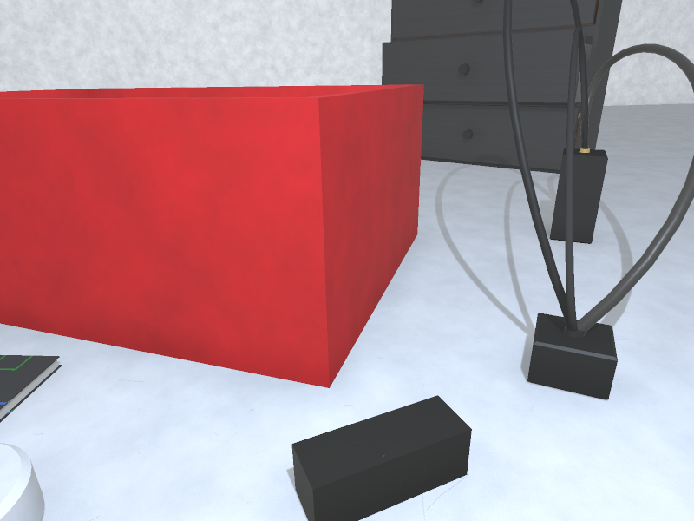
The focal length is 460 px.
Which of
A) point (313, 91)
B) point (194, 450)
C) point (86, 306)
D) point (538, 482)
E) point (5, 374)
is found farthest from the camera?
point (313, 91)

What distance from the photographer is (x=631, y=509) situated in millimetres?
262

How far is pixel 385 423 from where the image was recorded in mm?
279

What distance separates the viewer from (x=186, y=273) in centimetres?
37.2

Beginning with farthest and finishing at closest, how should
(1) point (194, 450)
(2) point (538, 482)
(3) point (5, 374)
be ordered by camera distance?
(3) point (5, 374), (1) point (194, 450), (2) point (538, 482)

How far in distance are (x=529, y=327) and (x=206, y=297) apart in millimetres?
306

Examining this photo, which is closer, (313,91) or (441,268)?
(441,268)

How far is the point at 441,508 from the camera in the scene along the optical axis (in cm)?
26.5

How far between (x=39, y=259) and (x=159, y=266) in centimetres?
13.5

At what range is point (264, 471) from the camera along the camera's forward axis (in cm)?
29.2

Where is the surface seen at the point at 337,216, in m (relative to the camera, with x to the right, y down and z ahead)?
(-0.007, -0.033, 0.345)

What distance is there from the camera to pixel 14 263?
43.5 cm

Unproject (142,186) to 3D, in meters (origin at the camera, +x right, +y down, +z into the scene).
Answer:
(-0.158, -0.057, 0.354)

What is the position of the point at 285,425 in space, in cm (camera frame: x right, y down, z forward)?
(-4.4, 11.9, 32.9)

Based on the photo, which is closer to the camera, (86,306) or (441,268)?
(86,306)

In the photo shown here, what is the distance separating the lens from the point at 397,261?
0.59 metres

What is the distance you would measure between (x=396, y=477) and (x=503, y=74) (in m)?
1.05

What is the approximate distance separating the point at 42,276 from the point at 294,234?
271 mm

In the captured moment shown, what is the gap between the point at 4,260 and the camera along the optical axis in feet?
1.44

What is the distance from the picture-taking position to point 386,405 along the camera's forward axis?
347mm

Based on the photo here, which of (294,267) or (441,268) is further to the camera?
(441,268)

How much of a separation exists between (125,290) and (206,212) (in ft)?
0.40

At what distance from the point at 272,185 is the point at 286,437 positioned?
0.575 feet
